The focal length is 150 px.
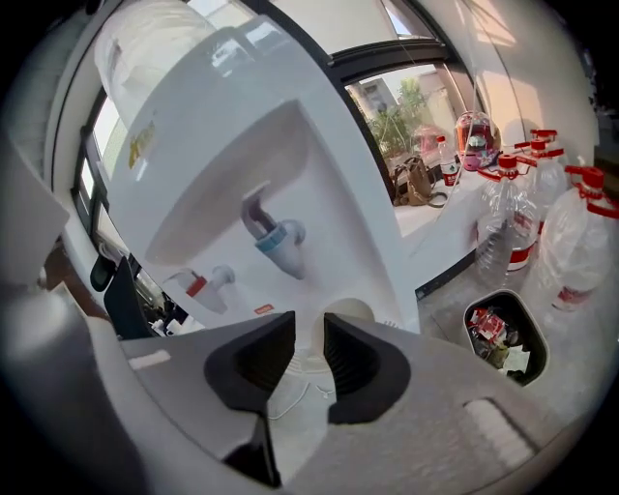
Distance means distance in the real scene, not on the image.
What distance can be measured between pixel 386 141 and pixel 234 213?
1164mm

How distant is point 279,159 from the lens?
0.10 meters

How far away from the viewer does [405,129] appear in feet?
2.47

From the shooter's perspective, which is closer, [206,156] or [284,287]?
[206,156]

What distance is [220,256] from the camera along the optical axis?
0.486 ft

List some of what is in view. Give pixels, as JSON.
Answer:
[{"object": "white cup", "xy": [346, 310]}, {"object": "red tap", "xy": [198, 284]}, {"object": "white water dispenser", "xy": [290, 145]}, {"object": "blue tap", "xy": [280, 241]}]

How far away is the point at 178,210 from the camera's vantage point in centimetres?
10.2

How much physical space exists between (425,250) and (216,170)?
605 millimetres

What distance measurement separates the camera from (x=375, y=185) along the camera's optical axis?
0.10 metres

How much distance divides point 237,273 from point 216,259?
2.9cm

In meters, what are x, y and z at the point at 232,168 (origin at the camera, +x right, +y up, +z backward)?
(-0.058, 0.058, -0.096)

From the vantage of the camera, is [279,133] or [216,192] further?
[216,192]

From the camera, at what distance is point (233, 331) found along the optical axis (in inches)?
2.48

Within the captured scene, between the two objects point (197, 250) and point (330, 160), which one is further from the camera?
point (197, 250)

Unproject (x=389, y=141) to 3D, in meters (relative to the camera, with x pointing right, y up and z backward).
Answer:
(0.561, 0.732, -0.829)

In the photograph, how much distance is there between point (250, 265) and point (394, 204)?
0.66 m

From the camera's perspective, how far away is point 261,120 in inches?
2.92

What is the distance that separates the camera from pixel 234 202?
118 millimetres
